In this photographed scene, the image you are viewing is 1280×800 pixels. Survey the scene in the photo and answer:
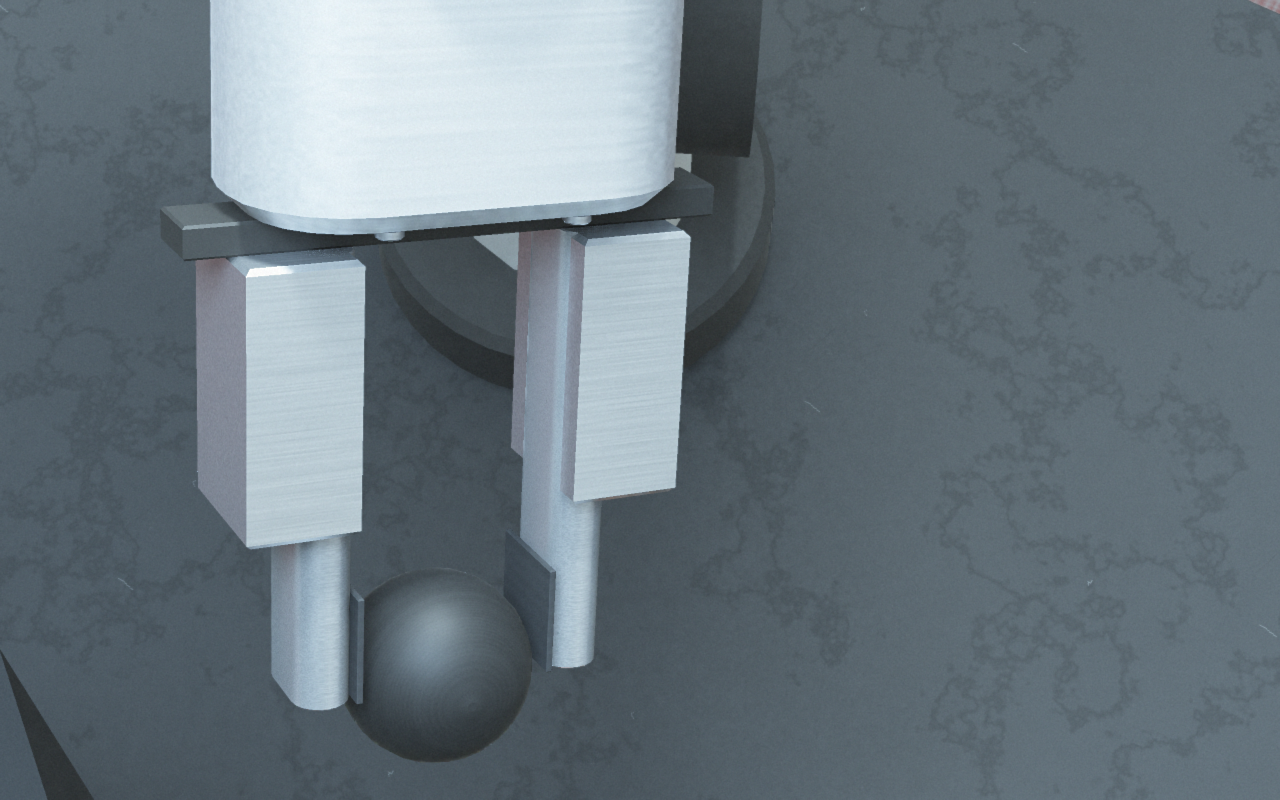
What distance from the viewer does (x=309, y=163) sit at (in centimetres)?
39.7

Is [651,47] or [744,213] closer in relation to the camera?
[651,47]

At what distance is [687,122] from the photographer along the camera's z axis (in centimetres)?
74.6

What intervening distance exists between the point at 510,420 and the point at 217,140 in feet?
1.552

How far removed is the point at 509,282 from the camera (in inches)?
34.08

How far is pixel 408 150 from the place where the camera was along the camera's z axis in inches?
15.76

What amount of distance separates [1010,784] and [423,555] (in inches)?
8.39

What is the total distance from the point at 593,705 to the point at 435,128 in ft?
1.503

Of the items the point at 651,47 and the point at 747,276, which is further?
the point at 747,276

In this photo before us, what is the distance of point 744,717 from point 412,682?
1.315 ft

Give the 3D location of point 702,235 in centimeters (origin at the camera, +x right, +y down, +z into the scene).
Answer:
(2.2, -5.8, 87.5)

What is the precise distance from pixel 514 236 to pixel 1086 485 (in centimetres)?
21.8

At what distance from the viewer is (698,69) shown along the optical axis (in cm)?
72.9

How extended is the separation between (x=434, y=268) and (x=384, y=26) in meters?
0.477

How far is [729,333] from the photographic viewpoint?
89.7cm

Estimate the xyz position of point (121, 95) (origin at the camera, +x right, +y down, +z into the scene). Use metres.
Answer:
(-0.195, -0.115, 0.939)

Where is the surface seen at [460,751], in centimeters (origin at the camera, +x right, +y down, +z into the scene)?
(-3.3, 6.4, 45.3)

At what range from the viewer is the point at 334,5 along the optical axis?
0.388 m

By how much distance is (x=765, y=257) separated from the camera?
0.895 m

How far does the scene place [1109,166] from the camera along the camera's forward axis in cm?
93.0
